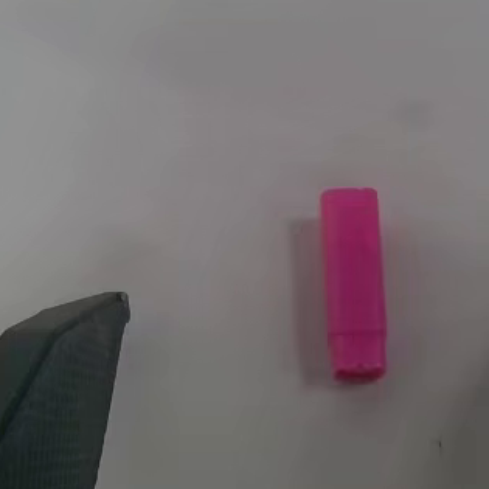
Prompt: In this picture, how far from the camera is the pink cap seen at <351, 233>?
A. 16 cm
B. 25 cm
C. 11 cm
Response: C

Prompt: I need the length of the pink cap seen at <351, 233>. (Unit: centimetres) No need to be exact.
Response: 3 cm

